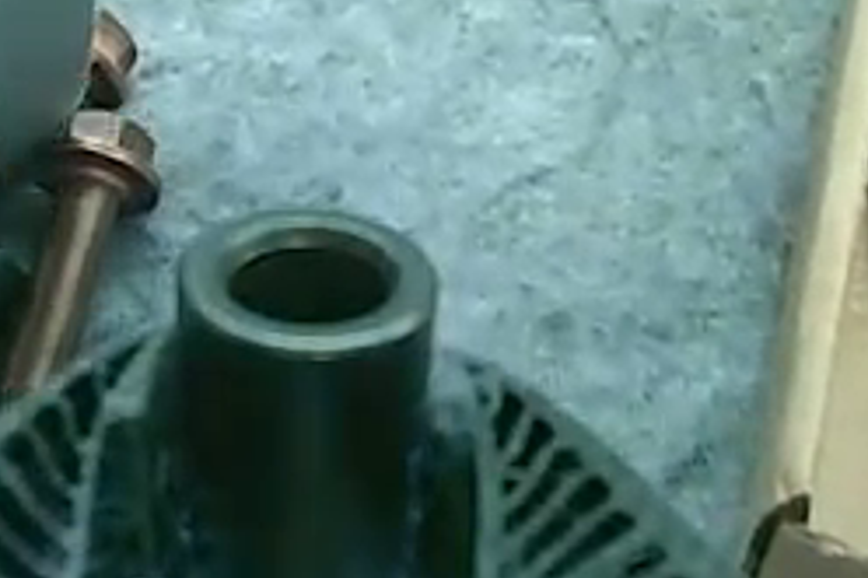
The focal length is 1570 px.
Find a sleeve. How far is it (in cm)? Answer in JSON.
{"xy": [299, 499], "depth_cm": 11.3}
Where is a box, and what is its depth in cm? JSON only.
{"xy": [838, 289], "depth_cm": 17.5}
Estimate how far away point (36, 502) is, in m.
0.104
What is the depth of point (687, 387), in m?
0.225
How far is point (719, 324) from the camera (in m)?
0.231
